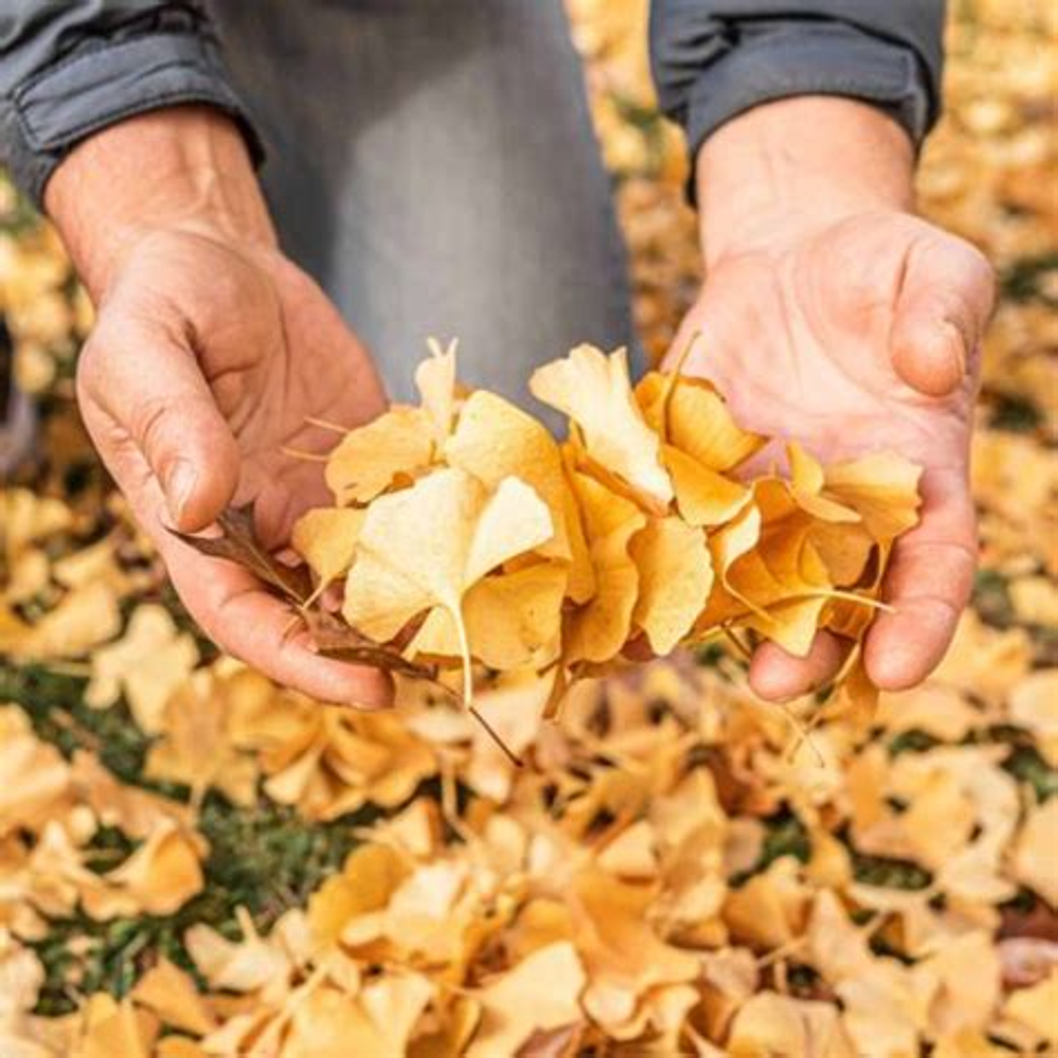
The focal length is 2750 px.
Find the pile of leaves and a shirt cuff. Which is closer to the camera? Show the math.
Pile of leaves: pixel (588, 527), depth ≈ 76.5 cm
Shirt cuff: pixel (809, 77), depth ≈ 95.3 cm
Comparison: 76.5 < 95.3
Answer: pile of leaves
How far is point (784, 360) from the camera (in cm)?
87.9
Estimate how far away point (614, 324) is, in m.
1.11
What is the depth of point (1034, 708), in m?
1.00
